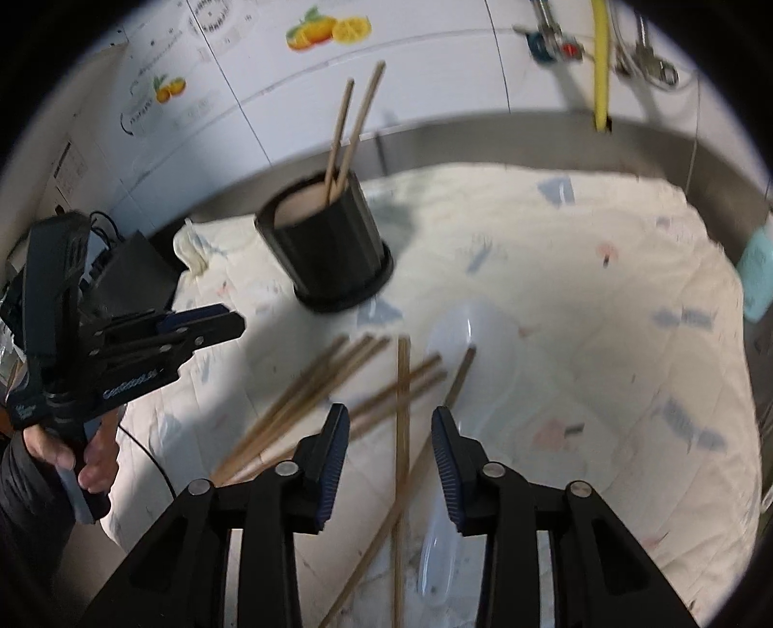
1. Do you know how wide the dark round cup is?
approximately 95 millimetres
2. From this vantage point, how far off is the pale quilted cloth?
approximately 216 millimetres
